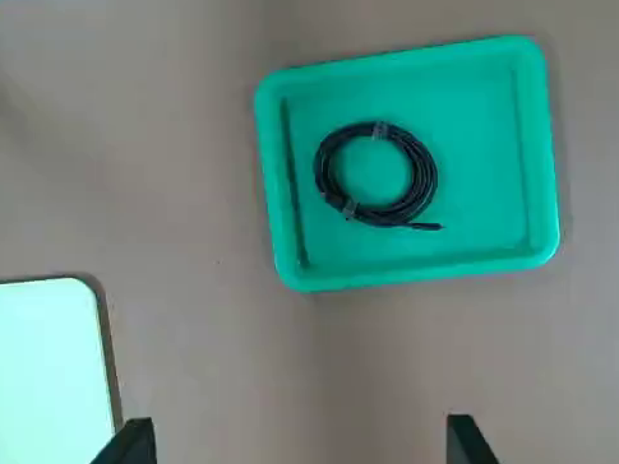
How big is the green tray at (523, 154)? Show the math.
Real span ≈ 34.2 cm
Edge pixels: (263, 181), (553, 148)
Span in the image = √((553 - 263)² + (181 - 148)²) = 292 px
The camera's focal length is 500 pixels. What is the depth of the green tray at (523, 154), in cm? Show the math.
Distance from the camera = focal length × real span / span in the image = 500 × 34.2 / 292 = 58.6 cm
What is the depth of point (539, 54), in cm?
55.5
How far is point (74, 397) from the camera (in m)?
0.667
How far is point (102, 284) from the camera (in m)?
0.656
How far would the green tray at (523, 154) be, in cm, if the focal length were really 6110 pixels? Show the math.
Distance from the camera = focal length × real span / span in the image = 6110 × 34.2 / 292 = 715.6 cm
